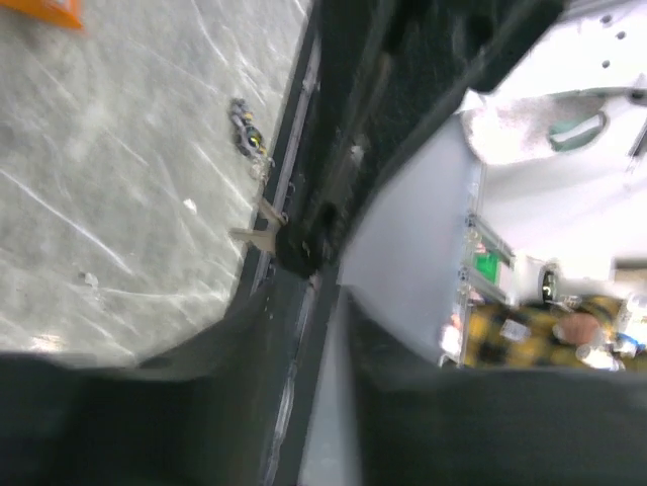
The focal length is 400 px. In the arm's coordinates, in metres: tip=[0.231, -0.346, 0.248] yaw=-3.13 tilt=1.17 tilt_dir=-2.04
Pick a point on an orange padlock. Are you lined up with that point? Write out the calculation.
Orange padlock: pixel (64, 19)
Where the gripper would land if lowered straight down: (97, 280)
Offset right in the picture ≈ -0.041 m
Offset up in the picture ≈ 0.179 m
Picture right, in the arm's axes = (cos(yaw), sin(yaw)) = (cos(-3.13), sin(-3.13)) = (-1.000, -0.012)
Picture up, in the arm's axes = (-sin(yaw), cos(yaw)) = (0.012, -1.000)
Move = offset right × picture right + offset up × picture up = -0.041 × (-1.000, -0.012) + 0.179 × (0.012, -1.000) = (0.043, -0.179) m
Target = tip + move = (0.231, -0.346) + (0.043, -0.179) = (0.274, -0.525) m
Distance to move = √(0.043² + (-0.179)²) = 0.184 m
Lined up (within 0.02 m)? 0.184 ≥ 0.02, so no
